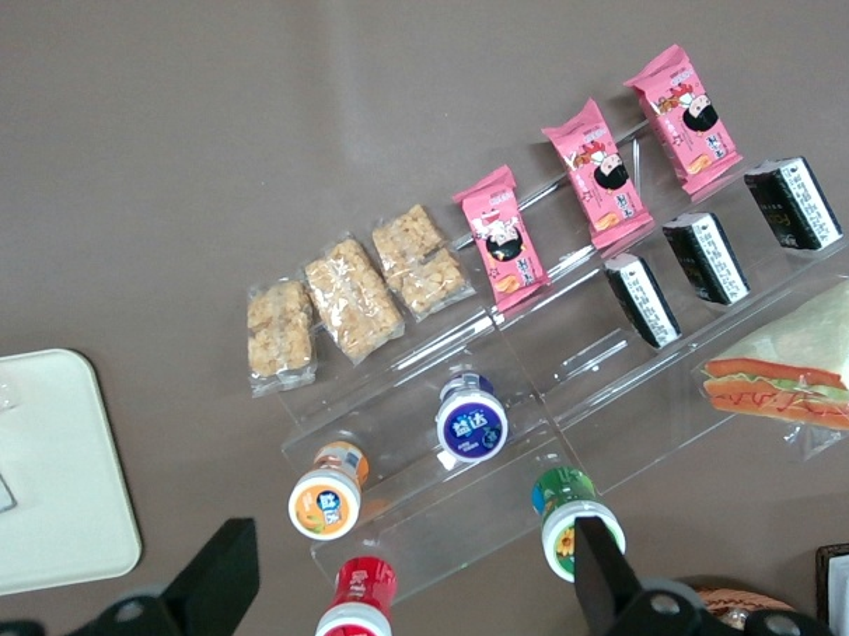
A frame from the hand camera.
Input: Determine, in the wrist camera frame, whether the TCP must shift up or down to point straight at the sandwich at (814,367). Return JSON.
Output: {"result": "up"}
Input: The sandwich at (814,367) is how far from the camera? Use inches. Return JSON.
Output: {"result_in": 13.4}
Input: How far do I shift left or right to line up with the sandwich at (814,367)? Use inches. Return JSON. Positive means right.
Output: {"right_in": 9.3}
